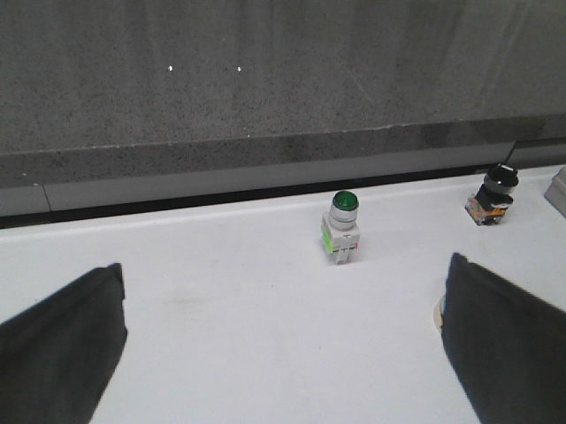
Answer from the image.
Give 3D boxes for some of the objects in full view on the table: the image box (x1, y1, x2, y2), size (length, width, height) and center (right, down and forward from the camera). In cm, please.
small bottle with black cap: [321, 191, 360, 264]; [3.5, 2.9, 8.2]; [5.7, 2.0, 44.0] cm

